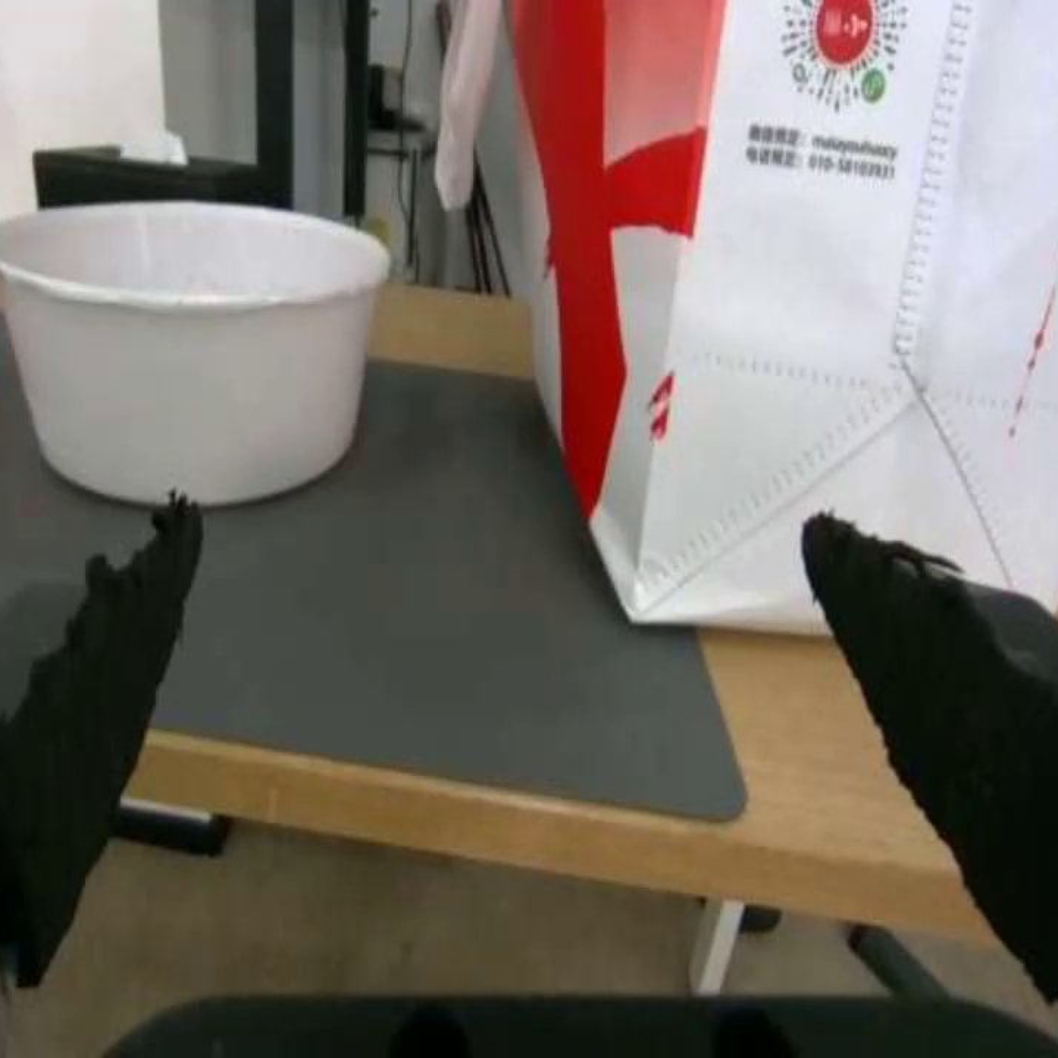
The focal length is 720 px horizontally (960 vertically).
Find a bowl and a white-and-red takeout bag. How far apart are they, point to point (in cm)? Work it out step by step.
Bowl: pixel (190, 335), depth ≈ 34.3 cm
White-and-red takeout bag: pixel (836, 229), depth ≈ 29.3 cm
Gap across the image ≈ 28.5 cm
Depth gap = 34.3 − 29.3 = 5.0 cm
Total distance = √(gap across the image² + depth gap²) = √(28.5² + 5.0²) = 28.9 cm
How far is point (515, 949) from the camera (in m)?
1.200
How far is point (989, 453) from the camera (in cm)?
31.8
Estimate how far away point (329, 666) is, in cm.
31.0
